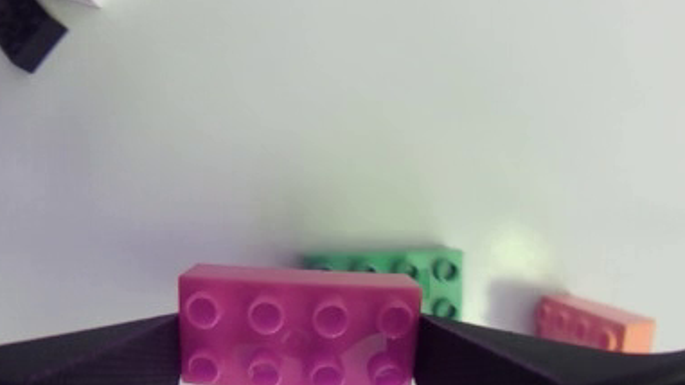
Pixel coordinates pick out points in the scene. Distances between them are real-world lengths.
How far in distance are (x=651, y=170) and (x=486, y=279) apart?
12.6cm

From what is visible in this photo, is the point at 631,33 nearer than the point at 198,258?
No

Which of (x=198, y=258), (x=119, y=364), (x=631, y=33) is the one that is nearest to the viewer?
(x=119, y=364)

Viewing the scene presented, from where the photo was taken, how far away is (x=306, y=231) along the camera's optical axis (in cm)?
17.1

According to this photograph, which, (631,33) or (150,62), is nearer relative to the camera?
(150,62)

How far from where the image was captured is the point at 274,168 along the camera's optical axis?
17.1 centimetres

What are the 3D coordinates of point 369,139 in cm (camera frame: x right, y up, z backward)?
(1.2, 2.3, -17.5)

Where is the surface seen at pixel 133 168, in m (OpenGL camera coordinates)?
(-0.093, 0.012, -0.167)

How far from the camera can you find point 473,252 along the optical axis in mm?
175

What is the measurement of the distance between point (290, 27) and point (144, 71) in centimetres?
7.0

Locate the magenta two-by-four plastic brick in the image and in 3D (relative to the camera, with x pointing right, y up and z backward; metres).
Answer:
(302, 326), at (-0.010, -0.035, -0.103)

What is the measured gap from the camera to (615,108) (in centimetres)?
18.6

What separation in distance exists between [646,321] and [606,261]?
69 mm

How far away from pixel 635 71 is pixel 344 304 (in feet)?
0.72

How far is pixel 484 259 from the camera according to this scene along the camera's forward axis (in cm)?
17.6

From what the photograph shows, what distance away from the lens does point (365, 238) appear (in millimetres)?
172

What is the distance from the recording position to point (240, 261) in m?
0.17

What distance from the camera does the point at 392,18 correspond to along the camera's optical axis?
0.18m
